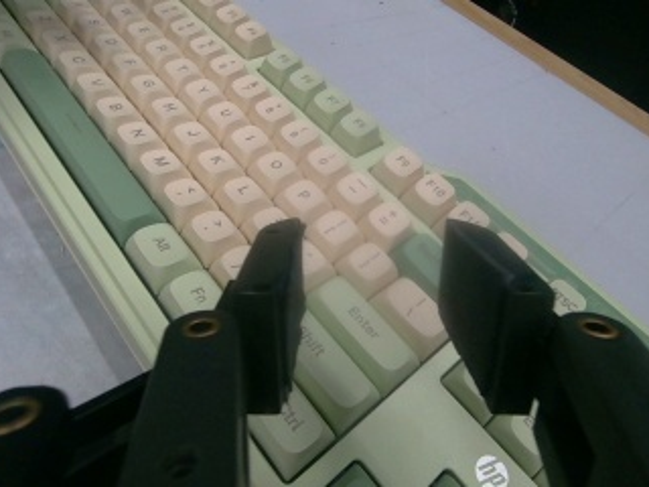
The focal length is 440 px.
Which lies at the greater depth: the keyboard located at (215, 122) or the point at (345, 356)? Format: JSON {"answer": "keyboard located at (215, 122)"}
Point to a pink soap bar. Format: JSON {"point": null}
